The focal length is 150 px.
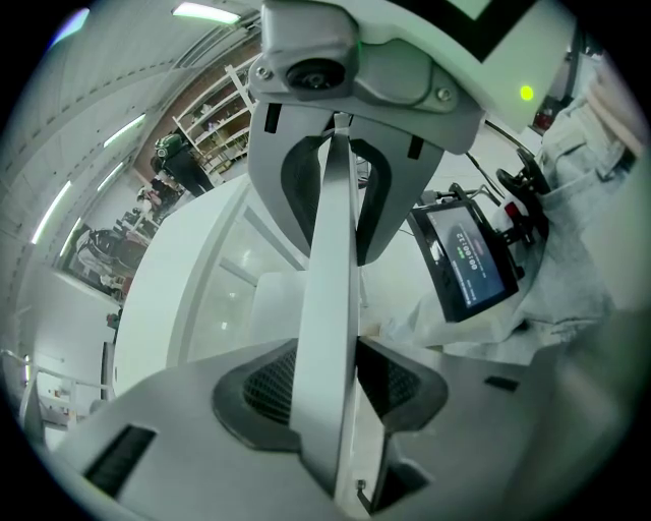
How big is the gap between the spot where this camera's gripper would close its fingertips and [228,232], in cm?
38.1

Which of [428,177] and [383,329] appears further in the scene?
[383,329]

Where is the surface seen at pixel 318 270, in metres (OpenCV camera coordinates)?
(-0.004, 0.005, 0.075)

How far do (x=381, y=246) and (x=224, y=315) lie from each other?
1.46 m

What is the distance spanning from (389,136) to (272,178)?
0.199ft

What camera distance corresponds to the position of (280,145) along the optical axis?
2.39 inches

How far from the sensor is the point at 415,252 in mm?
947

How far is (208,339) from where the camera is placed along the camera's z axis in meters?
1.06

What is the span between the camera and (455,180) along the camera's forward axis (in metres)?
1.17

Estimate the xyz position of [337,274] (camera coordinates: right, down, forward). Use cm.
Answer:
(0.5, 0.6, 7.3)

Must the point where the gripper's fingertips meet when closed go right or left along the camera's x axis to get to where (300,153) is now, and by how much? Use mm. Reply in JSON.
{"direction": "left", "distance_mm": 21}

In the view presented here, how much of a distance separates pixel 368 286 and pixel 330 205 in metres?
0.91

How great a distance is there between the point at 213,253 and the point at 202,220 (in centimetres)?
12.9

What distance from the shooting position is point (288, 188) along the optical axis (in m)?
0.08

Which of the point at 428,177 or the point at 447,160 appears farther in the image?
the point at 447,160

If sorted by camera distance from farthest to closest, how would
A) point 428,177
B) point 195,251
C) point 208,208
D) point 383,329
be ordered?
point 383,329 → point 208,208 → point 195,251 → point 428,177

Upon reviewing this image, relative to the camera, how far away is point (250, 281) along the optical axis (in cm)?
109.5

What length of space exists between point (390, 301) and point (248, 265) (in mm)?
1207

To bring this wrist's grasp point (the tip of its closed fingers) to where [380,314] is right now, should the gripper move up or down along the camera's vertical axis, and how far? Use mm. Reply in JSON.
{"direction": "down", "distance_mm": 265}

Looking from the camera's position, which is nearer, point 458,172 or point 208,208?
point 208,208

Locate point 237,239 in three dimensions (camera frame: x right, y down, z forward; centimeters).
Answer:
(-99.3, -23.5, 155.1)

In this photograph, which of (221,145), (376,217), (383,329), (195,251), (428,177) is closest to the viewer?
(428,177)

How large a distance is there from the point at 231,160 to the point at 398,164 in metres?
4.81

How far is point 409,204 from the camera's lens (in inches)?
2.84

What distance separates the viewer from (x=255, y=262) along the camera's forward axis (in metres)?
1.31

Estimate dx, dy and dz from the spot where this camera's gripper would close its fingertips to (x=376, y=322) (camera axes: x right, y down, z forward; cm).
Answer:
(28.3, 30.4, 71.9)

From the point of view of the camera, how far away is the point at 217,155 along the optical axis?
3079mm
